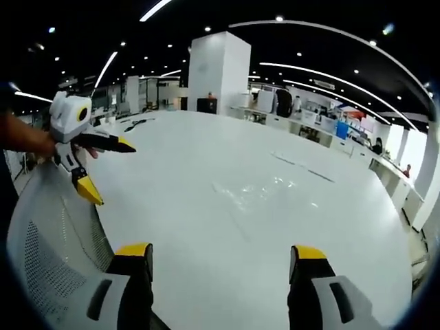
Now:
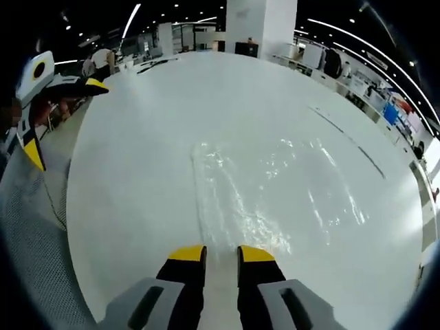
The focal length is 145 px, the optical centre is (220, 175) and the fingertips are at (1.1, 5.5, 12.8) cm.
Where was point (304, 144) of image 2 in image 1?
[275, 180]
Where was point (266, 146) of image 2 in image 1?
[252, 180]
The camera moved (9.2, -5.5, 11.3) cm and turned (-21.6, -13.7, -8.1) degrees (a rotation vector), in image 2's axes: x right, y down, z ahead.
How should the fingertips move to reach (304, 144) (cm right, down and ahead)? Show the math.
In image 1: (275, 180)
Lens distortion: too large to triangulate
Estimated depth ≈ 21.3 cm
Right of the camera ≈ 14.4 cm
Down from the camera ≈ -5.5 cm
Offset = (right, down, depth) - fingertips = (14.4, -5.5, 21.3) - (1.1, 5.5, 12.8) = (13.3, -11.0, 8.5) cm
Would closing now pinch that exact spot? no
